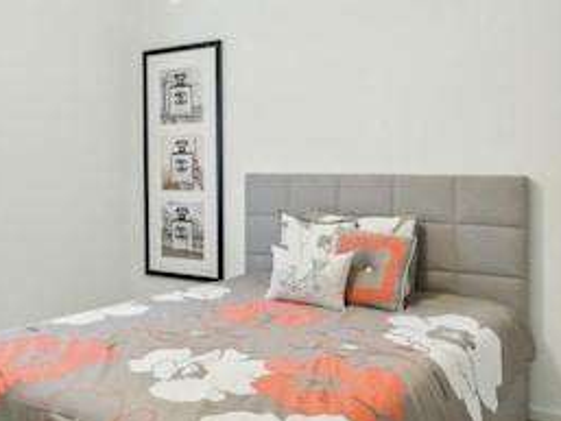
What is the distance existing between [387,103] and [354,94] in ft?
0.68

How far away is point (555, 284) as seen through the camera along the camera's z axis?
10.6ft

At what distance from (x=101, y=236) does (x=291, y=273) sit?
186 cm

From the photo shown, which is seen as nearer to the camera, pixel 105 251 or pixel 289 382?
pixel 289 382

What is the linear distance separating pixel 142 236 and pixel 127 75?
46.2 inches

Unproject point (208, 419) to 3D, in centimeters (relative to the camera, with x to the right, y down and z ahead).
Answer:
(-20, 55, 174)

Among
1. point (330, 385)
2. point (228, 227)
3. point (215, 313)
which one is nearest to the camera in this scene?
point (330, 385)

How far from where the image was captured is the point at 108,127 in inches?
175

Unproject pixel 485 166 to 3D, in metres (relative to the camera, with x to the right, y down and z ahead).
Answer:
(1.03, -0.23, 3.35)

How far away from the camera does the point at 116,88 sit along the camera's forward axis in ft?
14.7

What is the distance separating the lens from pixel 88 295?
4381 mm

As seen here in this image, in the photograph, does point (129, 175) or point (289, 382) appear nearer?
point (289, 382)

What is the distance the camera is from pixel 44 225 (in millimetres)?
4054

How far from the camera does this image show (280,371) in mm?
2100

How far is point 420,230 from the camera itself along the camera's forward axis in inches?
135

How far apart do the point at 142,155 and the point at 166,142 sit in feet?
0.83

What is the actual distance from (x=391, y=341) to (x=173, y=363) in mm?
828

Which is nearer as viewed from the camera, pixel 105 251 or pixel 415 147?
pixel 415 147

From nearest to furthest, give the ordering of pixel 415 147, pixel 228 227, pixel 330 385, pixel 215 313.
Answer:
1. pixel 330 385
2. pixel 215 313
3. pixel 415 147
4. pixel 228 227

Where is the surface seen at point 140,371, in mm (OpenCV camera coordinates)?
(-454, 512, 2084)

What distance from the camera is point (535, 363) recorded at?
3.31 m

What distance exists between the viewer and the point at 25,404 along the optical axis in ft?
6.27

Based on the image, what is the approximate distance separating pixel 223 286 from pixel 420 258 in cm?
104
